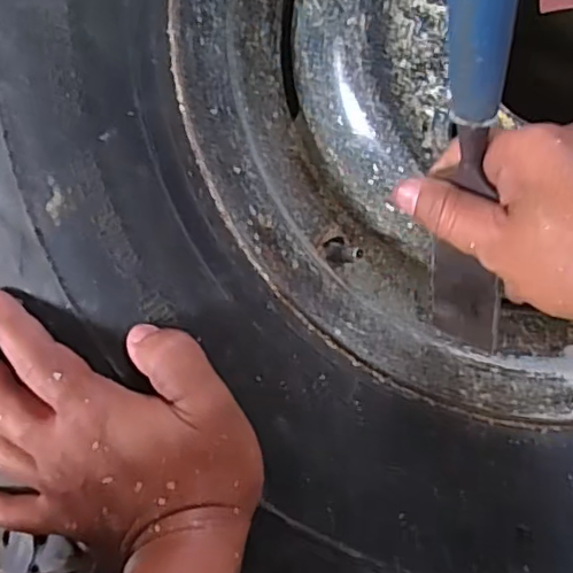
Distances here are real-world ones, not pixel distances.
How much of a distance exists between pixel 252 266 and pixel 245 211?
31 mm

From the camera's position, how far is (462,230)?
27.3 cm

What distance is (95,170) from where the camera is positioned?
32.3 cm

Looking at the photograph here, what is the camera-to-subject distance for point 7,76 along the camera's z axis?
1.021 ft

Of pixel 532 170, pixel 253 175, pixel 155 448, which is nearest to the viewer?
pixel 532 170

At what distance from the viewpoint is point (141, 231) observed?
32.8cm

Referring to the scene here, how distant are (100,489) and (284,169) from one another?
197 mm

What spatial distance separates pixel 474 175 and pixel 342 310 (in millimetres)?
121

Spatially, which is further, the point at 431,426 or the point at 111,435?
the point at 431,426

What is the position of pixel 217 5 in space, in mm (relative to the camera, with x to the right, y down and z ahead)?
(-38, -154, 351)

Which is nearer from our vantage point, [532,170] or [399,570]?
[532,170]

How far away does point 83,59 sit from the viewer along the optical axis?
31.7 cm

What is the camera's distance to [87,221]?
12.65 inches

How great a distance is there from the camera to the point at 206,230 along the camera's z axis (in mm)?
342

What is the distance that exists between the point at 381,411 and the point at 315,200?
13.1cm

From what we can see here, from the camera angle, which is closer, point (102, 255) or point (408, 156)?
point (102, 255)

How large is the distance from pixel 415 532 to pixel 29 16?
1.029 ft

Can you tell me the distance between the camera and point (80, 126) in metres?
0.32

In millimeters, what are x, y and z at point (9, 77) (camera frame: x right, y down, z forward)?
(-128, -98, 311)

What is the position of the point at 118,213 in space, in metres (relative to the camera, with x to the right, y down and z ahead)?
(-0.081, -0.036, 0.326)

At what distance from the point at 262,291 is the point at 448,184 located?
0.387ft

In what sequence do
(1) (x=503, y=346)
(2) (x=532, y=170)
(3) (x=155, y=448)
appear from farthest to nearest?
(1) (x=503, y=346)
(3) (x=155, y=448)
(2) (x=532, y=170)

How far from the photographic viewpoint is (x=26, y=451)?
0.32 m
